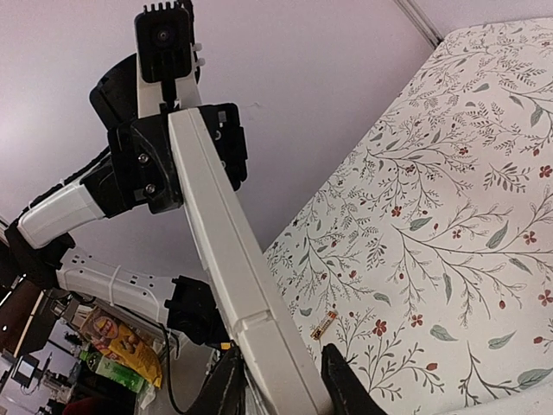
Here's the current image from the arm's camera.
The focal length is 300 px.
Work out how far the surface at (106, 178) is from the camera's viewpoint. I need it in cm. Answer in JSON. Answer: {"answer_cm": 27.1}
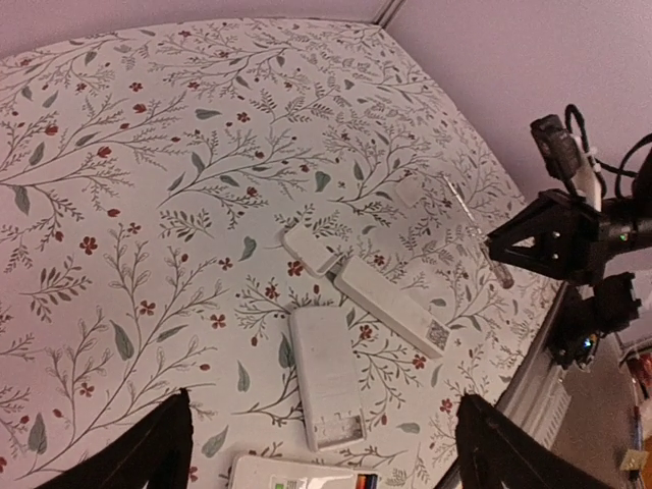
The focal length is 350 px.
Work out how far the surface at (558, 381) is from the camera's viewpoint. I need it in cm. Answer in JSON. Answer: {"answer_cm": 44.1}
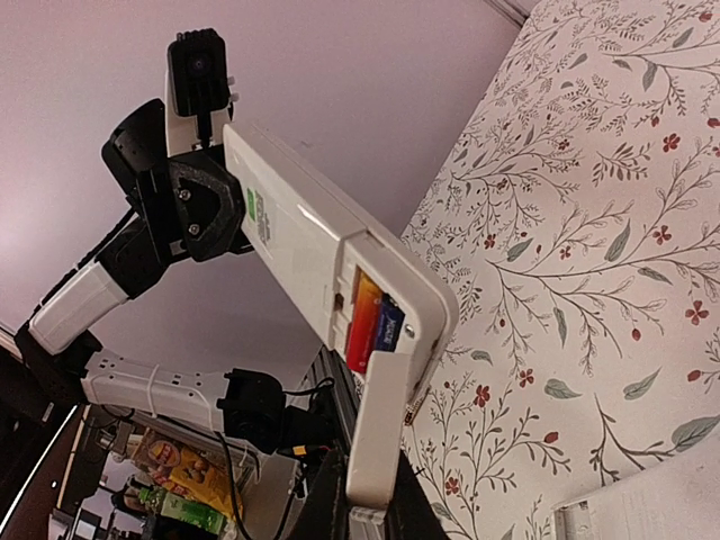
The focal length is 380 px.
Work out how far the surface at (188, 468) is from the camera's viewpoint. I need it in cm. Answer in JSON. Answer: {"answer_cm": 64.2}
